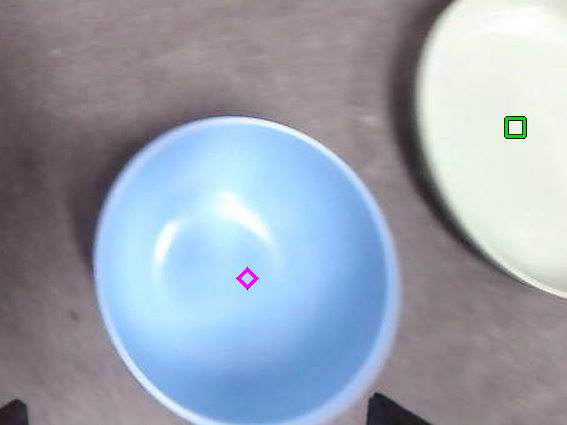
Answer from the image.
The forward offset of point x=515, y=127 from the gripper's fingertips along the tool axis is 0.258 m.
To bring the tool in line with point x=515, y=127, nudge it right.
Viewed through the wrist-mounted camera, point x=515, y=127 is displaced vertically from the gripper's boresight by 0.034 m up.
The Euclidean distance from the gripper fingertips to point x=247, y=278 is 0.175 m.
